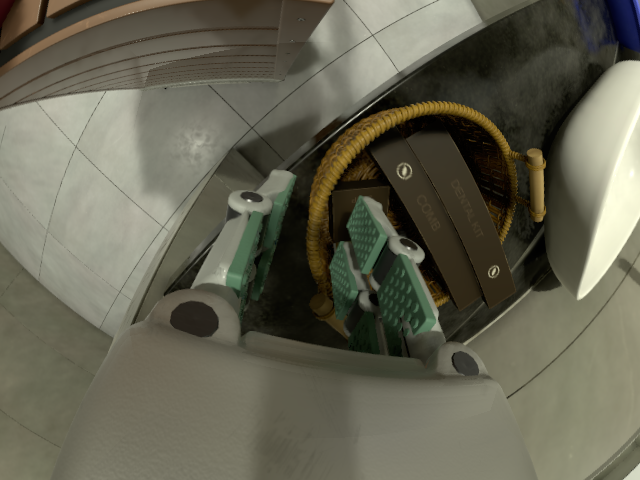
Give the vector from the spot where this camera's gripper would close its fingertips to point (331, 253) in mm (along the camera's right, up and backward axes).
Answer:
(15, -14, -124)

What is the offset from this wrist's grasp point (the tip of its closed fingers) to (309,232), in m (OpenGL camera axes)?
(-0.004, 0.005, -0.037)

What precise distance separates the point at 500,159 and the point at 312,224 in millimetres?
173

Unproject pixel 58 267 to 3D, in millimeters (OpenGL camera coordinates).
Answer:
(-1657, -174, -972)

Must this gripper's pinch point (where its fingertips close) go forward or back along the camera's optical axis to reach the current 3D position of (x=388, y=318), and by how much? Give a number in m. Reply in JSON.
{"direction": "back", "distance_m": 0.051}

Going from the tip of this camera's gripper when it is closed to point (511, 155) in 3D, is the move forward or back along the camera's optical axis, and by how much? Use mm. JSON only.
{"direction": "forward", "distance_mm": 24}

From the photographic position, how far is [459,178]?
182 millimetres

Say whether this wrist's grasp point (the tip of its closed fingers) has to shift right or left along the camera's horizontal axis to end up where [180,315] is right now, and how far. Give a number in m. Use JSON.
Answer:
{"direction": "left", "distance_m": 0.019}

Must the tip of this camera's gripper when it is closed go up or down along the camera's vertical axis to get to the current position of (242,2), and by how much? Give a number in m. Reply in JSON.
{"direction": "up", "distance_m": 0.141}

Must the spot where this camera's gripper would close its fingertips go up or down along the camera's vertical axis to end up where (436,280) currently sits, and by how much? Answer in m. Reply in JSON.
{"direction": "down", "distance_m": 0.045}

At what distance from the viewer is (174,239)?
1.109ft

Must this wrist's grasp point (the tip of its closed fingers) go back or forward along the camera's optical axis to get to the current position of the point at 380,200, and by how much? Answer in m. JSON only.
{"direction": "forward", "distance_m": 0.081}

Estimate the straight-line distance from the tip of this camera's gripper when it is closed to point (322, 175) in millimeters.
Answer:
64

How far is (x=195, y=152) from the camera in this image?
886 millimetres

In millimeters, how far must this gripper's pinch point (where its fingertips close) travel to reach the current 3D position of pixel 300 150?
124

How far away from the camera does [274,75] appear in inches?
21.66

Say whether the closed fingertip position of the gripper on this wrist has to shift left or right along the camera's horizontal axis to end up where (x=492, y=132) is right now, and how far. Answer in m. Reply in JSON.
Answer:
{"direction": "right", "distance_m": 0.132}

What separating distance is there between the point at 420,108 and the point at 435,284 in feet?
0.627

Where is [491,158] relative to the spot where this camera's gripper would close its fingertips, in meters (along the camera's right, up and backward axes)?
(0.159, 0.074, -0.055)

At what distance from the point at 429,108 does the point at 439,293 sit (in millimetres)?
189
